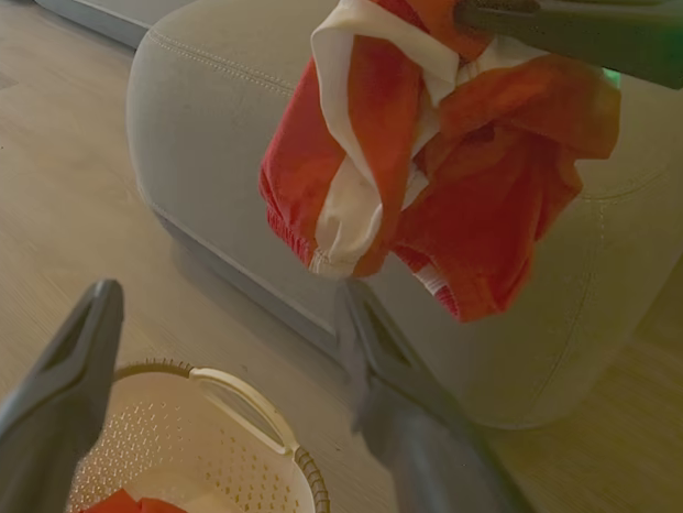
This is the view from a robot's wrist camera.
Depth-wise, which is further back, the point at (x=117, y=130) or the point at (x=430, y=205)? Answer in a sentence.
When the point at (x=117, y=130) and the point at (x=430, y=205) are compared by camera distance, the farther is the point at (x=117, y=130).
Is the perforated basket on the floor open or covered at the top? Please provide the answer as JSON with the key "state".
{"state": "open"}
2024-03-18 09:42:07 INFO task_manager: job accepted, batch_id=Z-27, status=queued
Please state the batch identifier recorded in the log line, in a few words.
Batch identifier Z-27
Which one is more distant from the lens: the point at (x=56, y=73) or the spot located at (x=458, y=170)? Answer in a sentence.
Between the point at (x=56, y=73) and the spot located at (x=458, y=170), the greater distance from the camera belongs to the point at (x=56, y=73).
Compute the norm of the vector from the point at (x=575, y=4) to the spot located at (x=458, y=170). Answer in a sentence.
The point at (x=575, y=4) and the spot located at (x=458, y=170) are 7.4 cm apart.
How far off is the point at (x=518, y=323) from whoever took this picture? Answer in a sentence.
Measured from the camera, the point at (x=518, y=323) is 43.1 cm away.
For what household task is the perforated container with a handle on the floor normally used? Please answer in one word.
Laundry
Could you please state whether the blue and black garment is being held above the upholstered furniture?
The garment is red and white.
